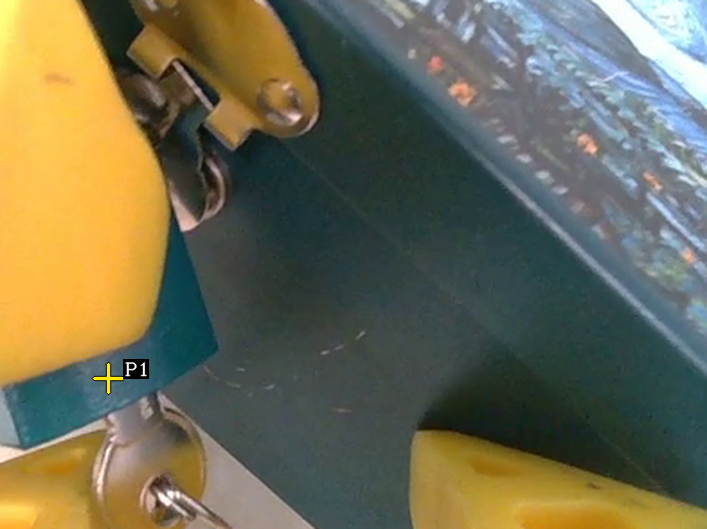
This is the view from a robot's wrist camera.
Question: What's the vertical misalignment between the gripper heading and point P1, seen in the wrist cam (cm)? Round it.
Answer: up: 3 centimeters

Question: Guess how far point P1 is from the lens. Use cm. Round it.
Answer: 7 centimeters

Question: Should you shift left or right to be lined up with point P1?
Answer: left

